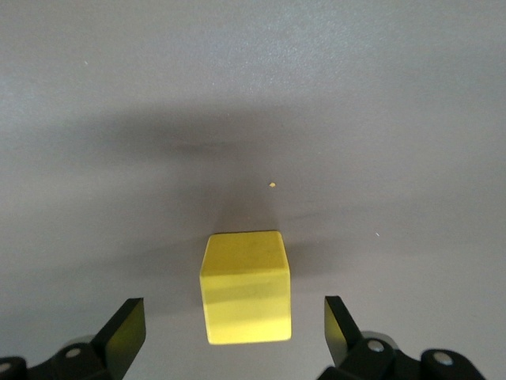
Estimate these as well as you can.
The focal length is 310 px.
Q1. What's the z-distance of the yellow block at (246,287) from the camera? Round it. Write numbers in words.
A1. Seven inches.

